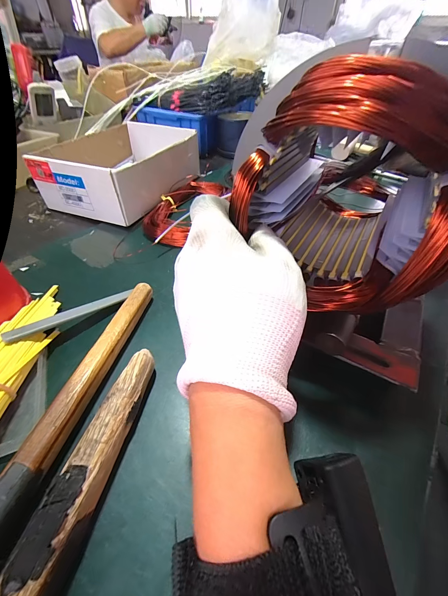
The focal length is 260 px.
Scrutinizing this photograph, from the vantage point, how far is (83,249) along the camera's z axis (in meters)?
0.349

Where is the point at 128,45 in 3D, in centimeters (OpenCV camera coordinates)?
(-54.5, -144.4, 147.3)

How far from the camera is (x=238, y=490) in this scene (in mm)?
92

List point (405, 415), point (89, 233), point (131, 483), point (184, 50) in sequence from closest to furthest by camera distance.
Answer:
point (131, 483) → point (405, 415) → point (89, 233) → point (184, 50)

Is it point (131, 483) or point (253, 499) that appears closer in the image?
point (253, 499)

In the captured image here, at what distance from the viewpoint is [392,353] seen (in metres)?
0.205

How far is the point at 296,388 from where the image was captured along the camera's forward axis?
8.34 inches

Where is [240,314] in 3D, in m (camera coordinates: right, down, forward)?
(0.008, 0.008, 0.129)

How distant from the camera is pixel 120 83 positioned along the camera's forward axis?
62.3 cm

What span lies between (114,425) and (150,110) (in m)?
0.696

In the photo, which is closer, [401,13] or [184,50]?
[184,50]

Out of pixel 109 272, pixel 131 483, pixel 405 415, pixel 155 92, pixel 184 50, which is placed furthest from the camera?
pixel 184 50

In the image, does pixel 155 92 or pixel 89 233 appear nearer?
pixel 89 233

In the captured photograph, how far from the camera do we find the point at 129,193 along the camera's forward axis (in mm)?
422

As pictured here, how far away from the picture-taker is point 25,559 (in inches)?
4.77

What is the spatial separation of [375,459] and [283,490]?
12.4 cm

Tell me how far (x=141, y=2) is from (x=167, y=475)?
2.622 m

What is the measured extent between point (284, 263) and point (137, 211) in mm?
362

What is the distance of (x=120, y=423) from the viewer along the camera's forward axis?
172 mm

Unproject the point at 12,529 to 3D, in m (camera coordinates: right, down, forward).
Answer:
(-0.118, 0.130, 0.145)

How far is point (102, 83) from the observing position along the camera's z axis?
25.18 inches

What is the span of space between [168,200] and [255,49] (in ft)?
2.789

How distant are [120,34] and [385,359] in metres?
2.140
